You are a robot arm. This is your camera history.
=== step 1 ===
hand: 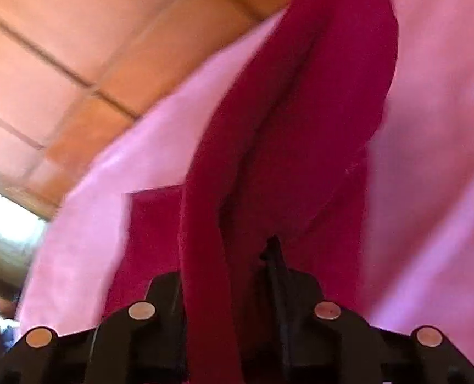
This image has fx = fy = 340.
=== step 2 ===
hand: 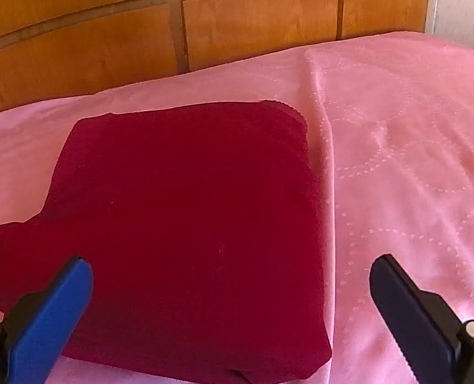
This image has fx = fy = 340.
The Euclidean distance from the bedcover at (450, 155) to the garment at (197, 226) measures twenty-nine centimetres.
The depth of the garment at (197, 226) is eighteen centimetres.
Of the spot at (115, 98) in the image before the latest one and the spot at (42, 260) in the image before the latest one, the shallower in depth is the spot at (115, 98) in the image before the latest one.
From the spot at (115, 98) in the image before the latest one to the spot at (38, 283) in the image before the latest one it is fifty centimetres.
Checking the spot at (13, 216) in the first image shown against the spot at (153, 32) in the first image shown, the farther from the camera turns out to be the spot at (13, 216) in the first image shown.
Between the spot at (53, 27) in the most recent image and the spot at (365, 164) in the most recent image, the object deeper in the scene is the spot at (53, 27) in the most recent image.
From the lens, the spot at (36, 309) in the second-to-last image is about sixty-four centimetres away.
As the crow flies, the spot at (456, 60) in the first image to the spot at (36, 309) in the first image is eighty-five centimetres.
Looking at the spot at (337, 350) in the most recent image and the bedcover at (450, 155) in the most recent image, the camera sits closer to the spot at (337, 350) in the most recent image.
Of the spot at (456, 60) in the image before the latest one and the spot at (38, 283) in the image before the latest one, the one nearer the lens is the spot at (456, 60) in the image before the latest one.
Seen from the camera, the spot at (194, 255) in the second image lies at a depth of seventeen centimetres.
